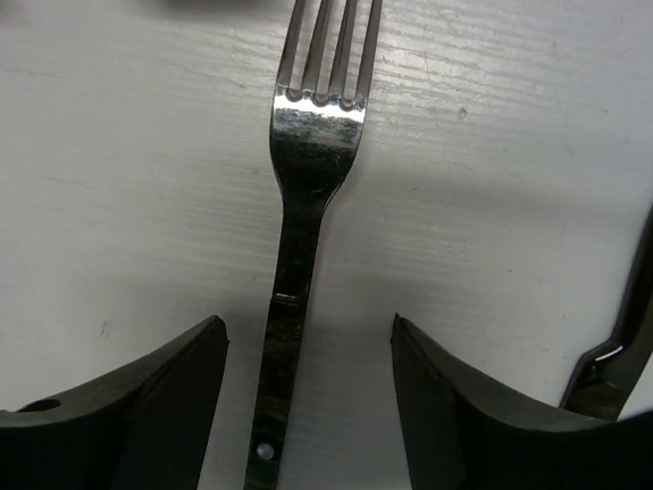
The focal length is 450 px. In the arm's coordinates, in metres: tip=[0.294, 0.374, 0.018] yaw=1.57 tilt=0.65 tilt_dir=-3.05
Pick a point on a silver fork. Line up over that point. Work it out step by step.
Silver fork: pixel (293, 284)
Going straight down, the gripper lands at: (308, 329)
Gap right in the picture: about -0.004 m
Gap up in the picture: about 0.016 m
Picture right, in the arm's axes = (cos(yaw), sin(yaw)) = (cos(1.57), sin(1.57)) = (0.001, 1.000)
Picture up, in the arm's axes = (-sin(yaw), cos(yaw)) = (-1.000, 0.001)
Move = gap right * picture right + gap up * picture up = -0.004 * (0.001, 1.000) + 0.016 * (-1.000, 0.001) = (-0.016, -0.004) m
New position = tip + move = (0.294, 0.374) + (-0.016, -0.004) = (0.278, 0.370) m
Length of the move = sqrt((-0.016)^2 + (-0.004)^2) = 0.016 m
Already lined up (within 0.02 m)? 0.016 < 0.02, so yes
